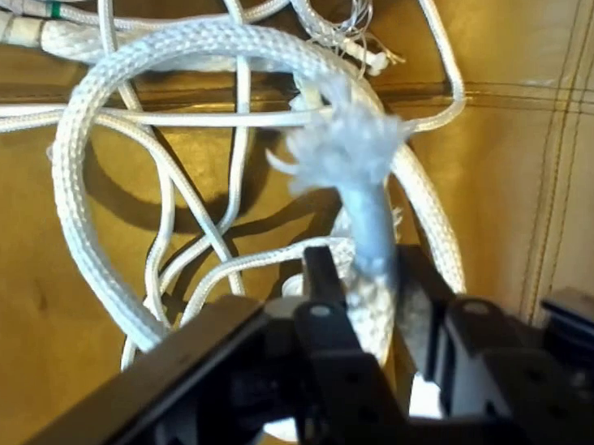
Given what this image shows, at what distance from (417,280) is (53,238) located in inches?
9.30

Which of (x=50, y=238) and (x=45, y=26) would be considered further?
(x=50, y=238)

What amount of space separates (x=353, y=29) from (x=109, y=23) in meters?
0.120

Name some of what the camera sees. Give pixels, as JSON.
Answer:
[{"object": "thick white braided rope", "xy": [70, 166]}]

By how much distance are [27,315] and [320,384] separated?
0.286 meters

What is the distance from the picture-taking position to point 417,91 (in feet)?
1.057

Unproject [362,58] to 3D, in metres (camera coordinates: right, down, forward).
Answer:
(0.033, -0.083, 0.302)

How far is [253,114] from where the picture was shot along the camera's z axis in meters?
0.297

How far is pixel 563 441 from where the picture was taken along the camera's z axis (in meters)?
0.083

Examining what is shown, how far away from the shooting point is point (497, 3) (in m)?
0.306

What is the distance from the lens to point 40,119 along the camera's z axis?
11.47 inches

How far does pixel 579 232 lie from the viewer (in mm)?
321

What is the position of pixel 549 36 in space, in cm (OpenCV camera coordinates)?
(12.6, -9.3, 30.6)

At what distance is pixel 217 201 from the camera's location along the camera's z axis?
12.90 inches

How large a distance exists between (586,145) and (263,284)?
0.185m

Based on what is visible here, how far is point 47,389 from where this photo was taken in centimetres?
34.8

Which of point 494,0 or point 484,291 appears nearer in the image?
point 494,0

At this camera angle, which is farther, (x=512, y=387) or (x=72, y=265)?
(x=72, y=265)
